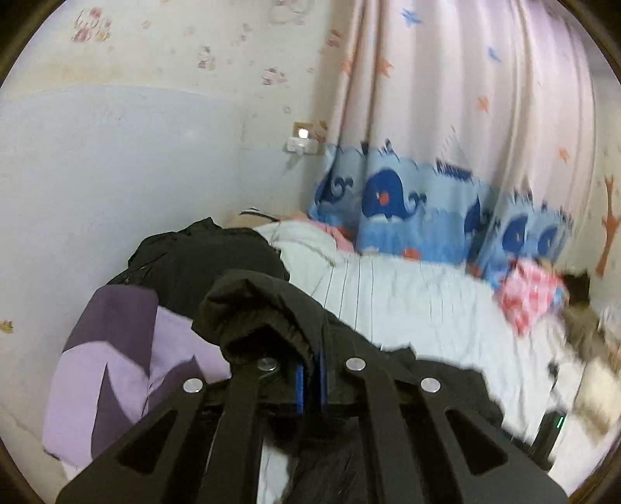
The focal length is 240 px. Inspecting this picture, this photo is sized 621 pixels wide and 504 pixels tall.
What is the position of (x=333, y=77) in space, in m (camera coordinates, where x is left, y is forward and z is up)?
(-0.124, 0.974, 0.931)

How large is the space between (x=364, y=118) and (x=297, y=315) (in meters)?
1.092

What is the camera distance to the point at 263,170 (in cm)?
115.9

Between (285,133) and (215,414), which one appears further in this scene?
(285,133)

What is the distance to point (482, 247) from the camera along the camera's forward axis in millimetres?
982

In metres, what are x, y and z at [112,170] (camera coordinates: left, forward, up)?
(0.512, 0.436, 0.232)

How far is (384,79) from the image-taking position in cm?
83.5

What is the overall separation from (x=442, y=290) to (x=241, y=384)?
0.917 m

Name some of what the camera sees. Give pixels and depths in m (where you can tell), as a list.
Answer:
- purple garment (117, 349)
- whale-print curtain (392, 202): 1.015 m
- pink patterned cloth (528, 295)

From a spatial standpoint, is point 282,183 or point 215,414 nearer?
point 215,414

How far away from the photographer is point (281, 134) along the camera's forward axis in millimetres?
1114

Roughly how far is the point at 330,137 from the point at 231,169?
48.0 cm

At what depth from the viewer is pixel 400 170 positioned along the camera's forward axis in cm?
97.8

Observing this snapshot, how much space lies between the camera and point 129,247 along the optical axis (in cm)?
55.5

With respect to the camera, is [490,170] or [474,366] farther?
[490,170]

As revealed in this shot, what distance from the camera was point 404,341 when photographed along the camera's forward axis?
0.618 m

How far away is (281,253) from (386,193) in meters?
0.568

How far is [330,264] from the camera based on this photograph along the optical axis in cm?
86.2
